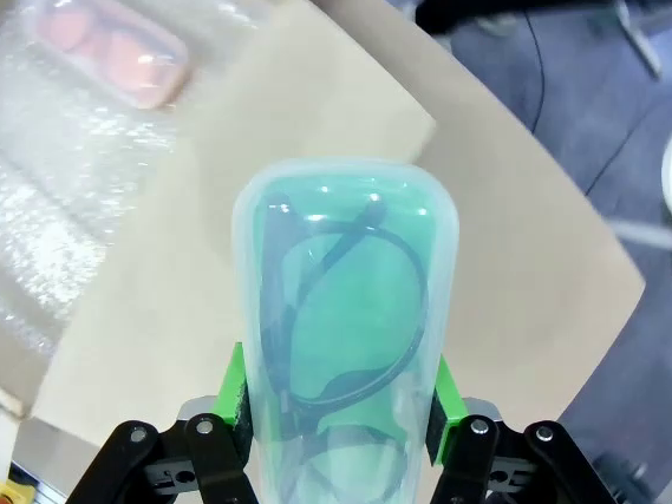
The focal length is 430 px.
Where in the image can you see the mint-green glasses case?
[340, 264]

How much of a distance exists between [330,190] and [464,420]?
7.1cm

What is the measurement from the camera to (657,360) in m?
1.413

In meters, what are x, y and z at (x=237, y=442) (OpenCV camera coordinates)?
(-0.027, 0.052, 0.108)

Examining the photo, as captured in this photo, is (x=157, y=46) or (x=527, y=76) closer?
(x=157, y=46)

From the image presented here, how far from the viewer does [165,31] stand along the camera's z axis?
277mm

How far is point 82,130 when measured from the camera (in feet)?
0.984

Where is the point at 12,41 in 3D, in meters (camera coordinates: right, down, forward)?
(-0.291, -0.190, 0.270)

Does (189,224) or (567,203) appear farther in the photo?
(567,203)

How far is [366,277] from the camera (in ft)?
0.369

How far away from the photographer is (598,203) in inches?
50.55

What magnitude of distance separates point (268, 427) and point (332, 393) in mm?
25

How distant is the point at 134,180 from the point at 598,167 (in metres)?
1.453

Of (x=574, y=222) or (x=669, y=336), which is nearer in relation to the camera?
(x=574, y=222)

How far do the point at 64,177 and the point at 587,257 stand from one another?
0.501 m

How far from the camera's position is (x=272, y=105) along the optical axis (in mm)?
240

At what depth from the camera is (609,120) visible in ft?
4.128

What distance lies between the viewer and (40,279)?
313 millimetres
